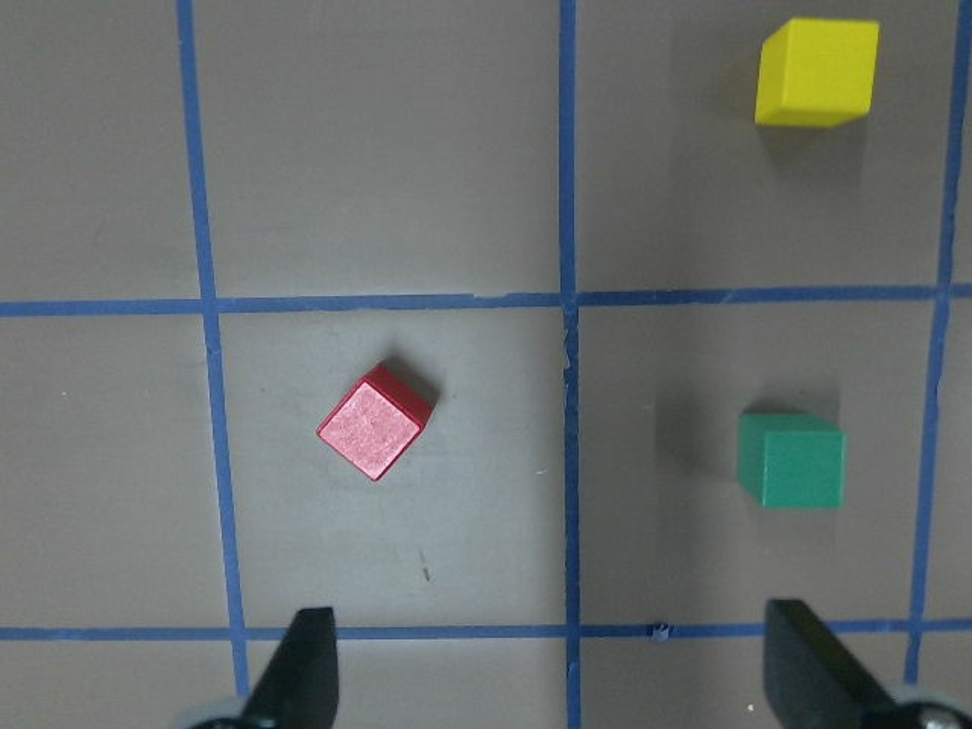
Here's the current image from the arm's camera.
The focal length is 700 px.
Work out how far left or right the yellow cube at pixel 817,61 is from the claw. In centimetres, please. Tell me briefly. My estimate is 16.1 cm to the right.
Work out how far left or right the green cube at pixel 792,454 is from the claw. In centimetres, please. Tell me briefly. My estimate is 16.4 cm to the right.
What's the remaining forward stroke to the green cube at pixel 792,454 (centimetres)? Tell me briefly. Roughly 24.9 cm ahead of the tips.
What is the projected distance from the fingertips to the yellow cube at pixel 817,61 along the approach direction (centimetres)? Tell me briefly. About 23.1 cm along the axis.
